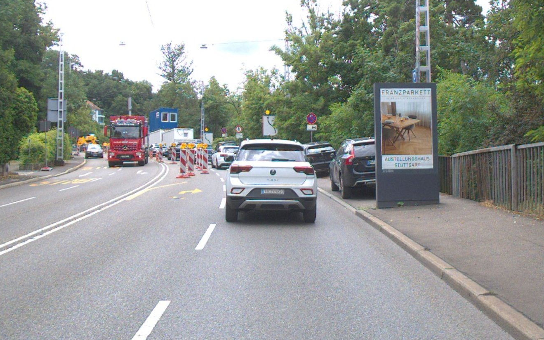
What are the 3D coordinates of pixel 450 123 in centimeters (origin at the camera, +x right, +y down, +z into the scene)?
(598, -149, 2200)

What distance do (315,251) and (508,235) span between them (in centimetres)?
282

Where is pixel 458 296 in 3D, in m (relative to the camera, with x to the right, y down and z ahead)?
(1.91, 1.24, 6.78)

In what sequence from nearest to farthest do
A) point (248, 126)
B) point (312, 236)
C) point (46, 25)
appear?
point (312, 236) → point (248, 126) → point (46, 25)

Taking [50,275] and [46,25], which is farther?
[46,25]

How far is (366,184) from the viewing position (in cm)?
1822

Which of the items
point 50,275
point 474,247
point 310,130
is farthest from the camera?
point 310,130

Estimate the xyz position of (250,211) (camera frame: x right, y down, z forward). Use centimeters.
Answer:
(-42, 75, 1283)

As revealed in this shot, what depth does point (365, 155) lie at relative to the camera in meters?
17.3

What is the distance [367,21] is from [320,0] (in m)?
6.58

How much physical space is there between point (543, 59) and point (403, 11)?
2859 cm

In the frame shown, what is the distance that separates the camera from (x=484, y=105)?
2280 cm

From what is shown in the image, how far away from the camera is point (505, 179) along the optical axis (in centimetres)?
1329

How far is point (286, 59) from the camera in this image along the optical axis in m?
46.9

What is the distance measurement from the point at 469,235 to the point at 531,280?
3.20 metres

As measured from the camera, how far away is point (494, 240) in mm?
9153

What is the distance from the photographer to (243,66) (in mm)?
68944

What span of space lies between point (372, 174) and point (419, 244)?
7.98 m

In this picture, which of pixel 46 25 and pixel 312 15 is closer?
pixel 312 15

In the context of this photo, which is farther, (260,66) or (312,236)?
(260,66)

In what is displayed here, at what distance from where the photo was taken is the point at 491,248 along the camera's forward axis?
8647 mm

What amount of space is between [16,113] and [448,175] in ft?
71.8

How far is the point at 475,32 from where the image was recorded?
3294 cm
